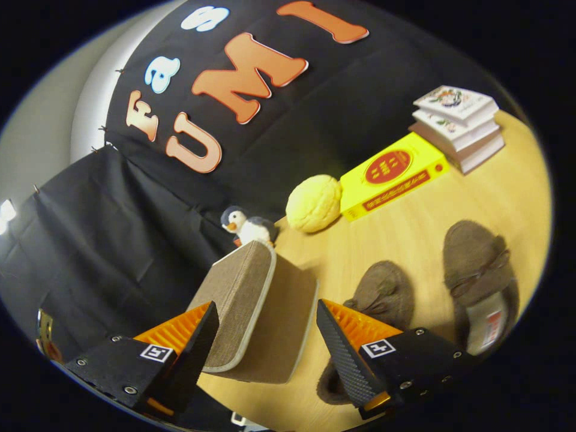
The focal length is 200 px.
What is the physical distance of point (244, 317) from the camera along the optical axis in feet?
0.719

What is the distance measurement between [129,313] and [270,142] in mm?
1035

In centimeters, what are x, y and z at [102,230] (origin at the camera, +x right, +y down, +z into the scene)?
(-95.2, 7.5, 67.5)

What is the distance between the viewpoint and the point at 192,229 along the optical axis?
1.034 m

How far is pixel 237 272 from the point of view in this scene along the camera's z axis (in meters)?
0.272

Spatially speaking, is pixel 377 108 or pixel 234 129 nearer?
pixel 377 108

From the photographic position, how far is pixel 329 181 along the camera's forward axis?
496 millimetres

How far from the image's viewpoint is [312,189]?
0.488 m

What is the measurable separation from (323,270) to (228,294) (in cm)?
22.5

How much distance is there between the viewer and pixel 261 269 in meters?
0.281

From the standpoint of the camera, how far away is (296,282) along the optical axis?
314 mm

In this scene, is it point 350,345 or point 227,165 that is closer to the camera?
point 350,345

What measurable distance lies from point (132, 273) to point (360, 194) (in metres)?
1.007

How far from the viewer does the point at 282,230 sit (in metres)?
0.749

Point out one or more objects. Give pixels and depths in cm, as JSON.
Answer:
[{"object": "black cloth wall", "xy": [117, 240], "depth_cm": 71.6}, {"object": "small grey-and-white plush penguin", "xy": [246, 228], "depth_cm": 67.1}, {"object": "light wooden tabletop", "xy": [417, 234], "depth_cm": 28.7}, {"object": "beige fabric-covered storage box", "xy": [261, 315], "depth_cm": 24.6}, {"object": "round yellow bun-shaped cushion", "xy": [314, 203], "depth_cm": 47.8}, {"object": "red round emblem", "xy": [390, 174], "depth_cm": 40.2}]

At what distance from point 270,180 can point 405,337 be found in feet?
2.650

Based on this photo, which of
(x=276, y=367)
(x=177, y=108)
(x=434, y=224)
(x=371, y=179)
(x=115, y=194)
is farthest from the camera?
(x=115, y=194)

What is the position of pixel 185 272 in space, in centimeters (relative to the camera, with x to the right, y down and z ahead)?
(-53.3, 33.6, 89.0)
